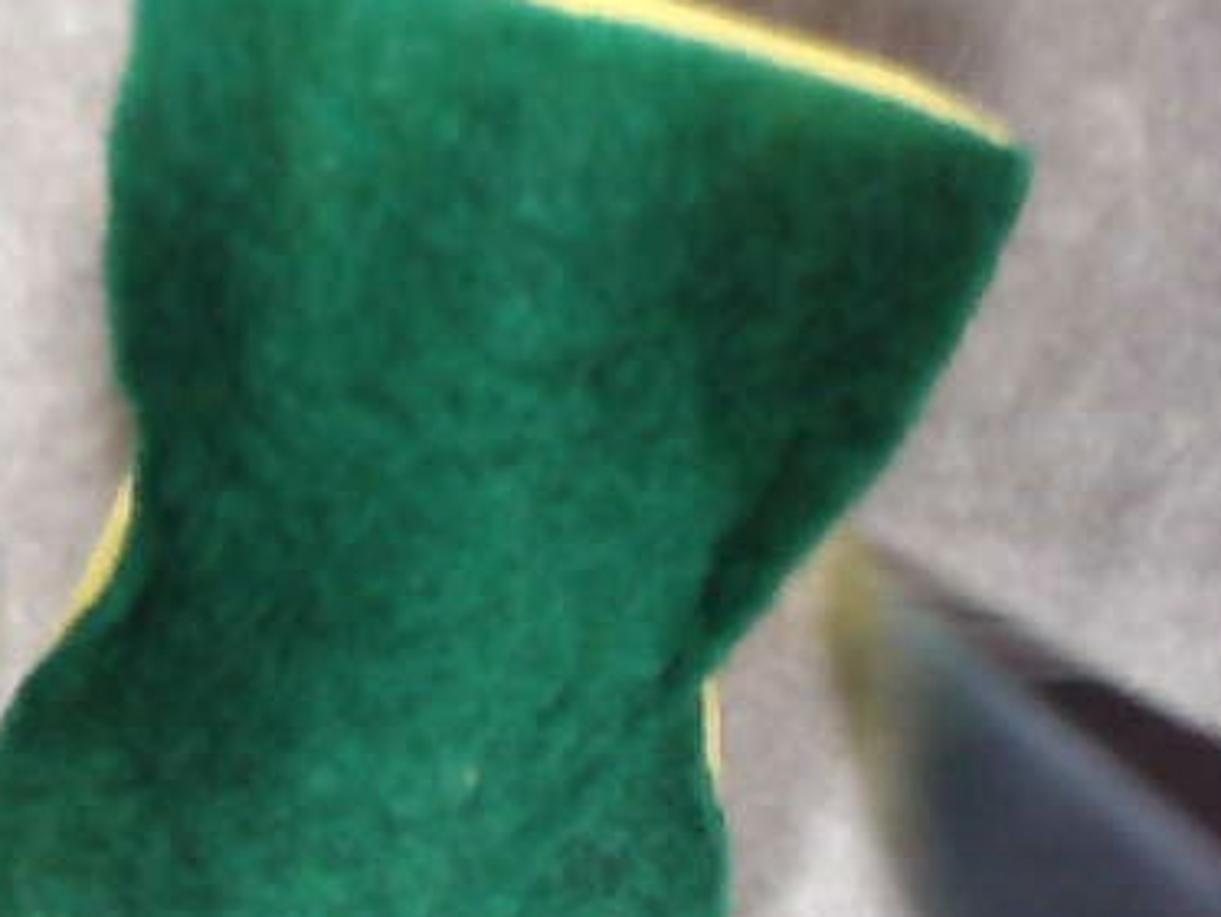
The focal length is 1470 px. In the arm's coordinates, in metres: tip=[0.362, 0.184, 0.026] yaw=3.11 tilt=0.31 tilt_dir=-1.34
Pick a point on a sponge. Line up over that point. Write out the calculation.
Sponge: at (479, 479)
Going straight down, the gripper lands at: (404, 562)
Gap right in the image: about 0.008 m
Gap up in the image: about 0.012 m
Image right, in the arm's axes = (cos(yaw), sin(yaw)) = (cos(3.11), sin(3.11)) = (-1.000, 0.032)
Image up, in the arm's axes = (-sin(yaw), cos(yaw)) = (-0.032, -1.000)
Move = gap right * image right + gap up * image up = 0.008 * (-1.000, 0.032) + 0.012 * (-0.032, -1.000) = (-0.008, -0.012) m
New position = tip + move = (0.362, 0.184) + (-0.008, -0.012) = (0.354, 0.172) m
Distance to move = sqrt((-0.008)^2 + (-0.012)^2) = 0.014 m
Lined up already (within 0.02 m)? 0.014 < 0.02, so yes
